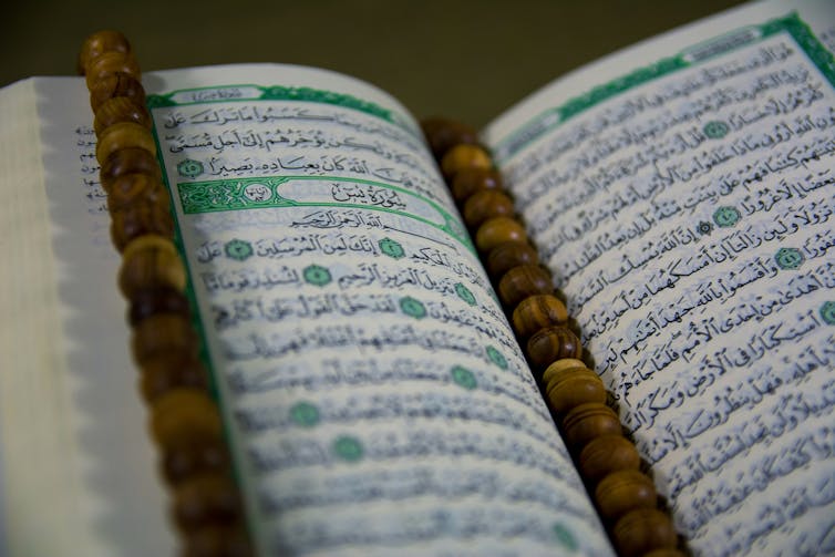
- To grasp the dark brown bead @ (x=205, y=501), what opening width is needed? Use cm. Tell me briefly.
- I'd estimate 1.0 cm.
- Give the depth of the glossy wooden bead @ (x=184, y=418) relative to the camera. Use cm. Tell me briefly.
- Roughly 21.1 cm.
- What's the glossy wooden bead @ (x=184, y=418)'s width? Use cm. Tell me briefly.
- Something like 1.0 cm.
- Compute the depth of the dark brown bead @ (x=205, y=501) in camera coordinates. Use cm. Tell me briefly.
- Estimated at 20.5 cm.
